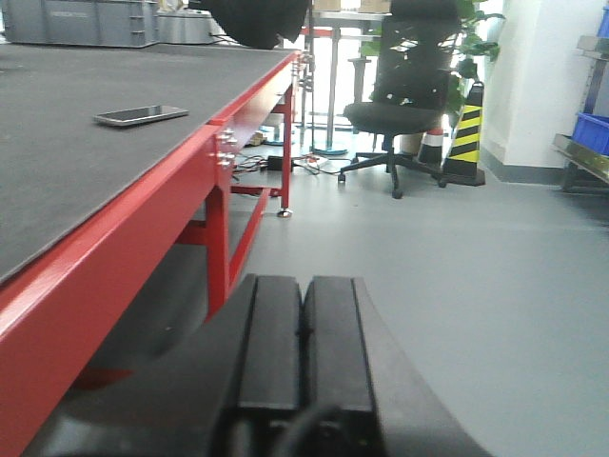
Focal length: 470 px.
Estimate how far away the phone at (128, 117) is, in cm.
88.5
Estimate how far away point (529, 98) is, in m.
2.813
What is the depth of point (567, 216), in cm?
250.5
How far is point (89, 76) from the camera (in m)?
1.335
